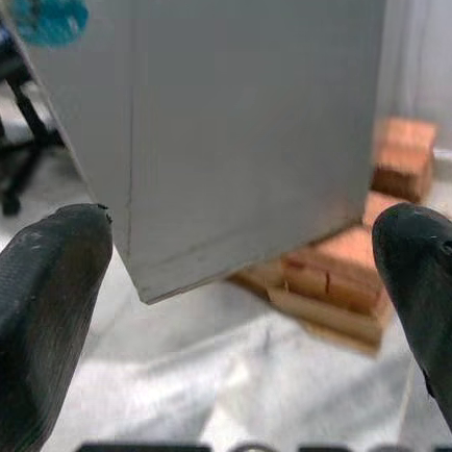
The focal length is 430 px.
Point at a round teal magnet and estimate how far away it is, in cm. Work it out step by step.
Pixel: (49, 14)
Endpoints: (11, 13), (88, 13)
Size in pixels = 88 − 11 = 77 px
True size ≈ 6.4 cm
Depth = focal length × true size ÷ size in pixels = 430 × 6.4 ÷ 77 = 35.7 cm
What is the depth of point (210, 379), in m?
0.85
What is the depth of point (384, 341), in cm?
85.3
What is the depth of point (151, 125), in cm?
49.5
